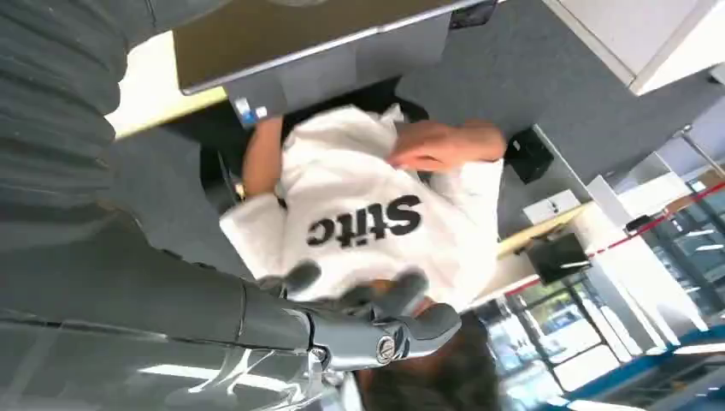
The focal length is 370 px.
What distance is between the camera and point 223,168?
900mm

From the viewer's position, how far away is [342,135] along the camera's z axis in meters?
0.757

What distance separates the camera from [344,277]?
0.687 meters

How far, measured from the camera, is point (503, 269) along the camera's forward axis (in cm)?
309.6

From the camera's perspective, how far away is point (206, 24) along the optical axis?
27.0 cm

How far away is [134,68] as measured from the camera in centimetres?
45.4

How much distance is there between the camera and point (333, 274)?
0.689 meters

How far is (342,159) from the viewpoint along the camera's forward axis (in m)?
0.743

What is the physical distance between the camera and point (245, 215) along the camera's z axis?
30.74 inches
